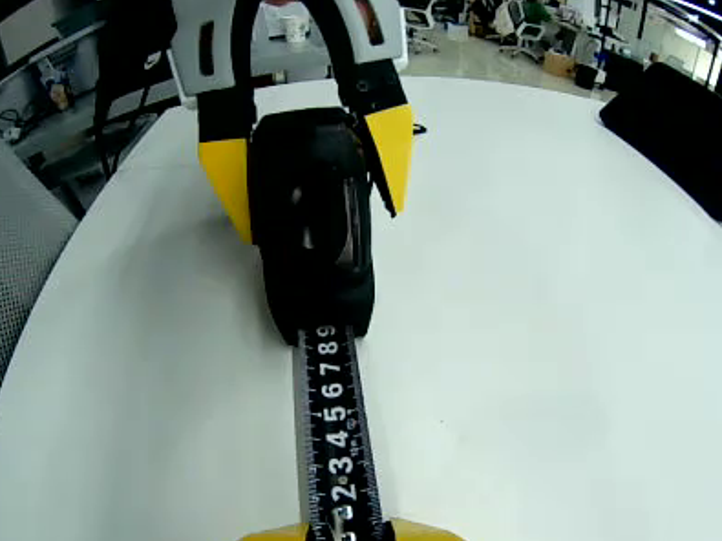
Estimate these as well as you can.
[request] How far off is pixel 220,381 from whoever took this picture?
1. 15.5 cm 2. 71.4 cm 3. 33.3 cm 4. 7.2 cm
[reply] 1. 15.5 cm
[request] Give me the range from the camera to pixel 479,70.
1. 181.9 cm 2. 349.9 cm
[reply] 2. 349.9 cm
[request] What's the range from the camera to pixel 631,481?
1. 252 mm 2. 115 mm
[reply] 2. 115 mm
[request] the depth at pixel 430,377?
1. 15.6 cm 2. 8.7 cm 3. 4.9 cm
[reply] 1. 15.6 cm
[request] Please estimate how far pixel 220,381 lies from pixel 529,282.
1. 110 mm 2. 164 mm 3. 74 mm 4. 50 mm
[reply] 2. 164 mm
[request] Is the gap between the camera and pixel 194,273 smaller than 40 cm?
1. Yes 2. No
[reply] 1. Yes
